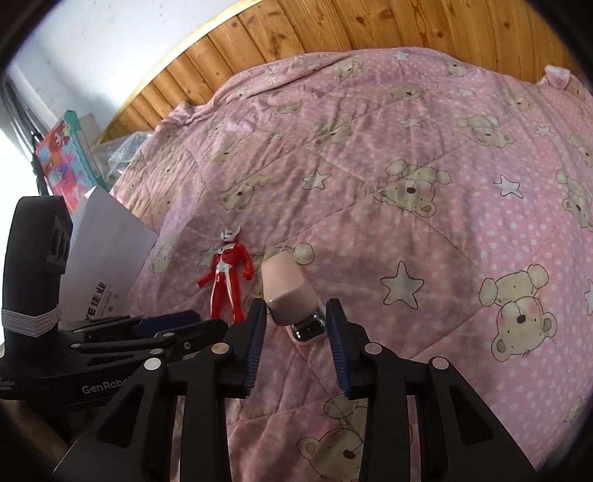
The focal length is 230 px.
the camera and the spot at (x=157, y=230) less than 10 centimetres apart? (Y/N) N
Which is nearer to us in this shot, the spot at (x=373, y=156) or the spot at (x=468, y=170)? The spot at (x=468, y=170)
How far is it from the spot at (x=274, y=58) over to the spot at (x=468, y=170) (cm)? 43.1 centimetres
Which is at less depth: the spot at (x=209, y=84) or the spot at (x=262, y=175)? The spot at (x=262, y=175)
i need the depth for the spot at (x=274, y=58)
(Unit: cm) 35.5 centimetres
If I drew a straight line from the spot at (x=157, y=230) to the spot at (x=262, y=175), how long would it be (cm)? 19.0 centimetres
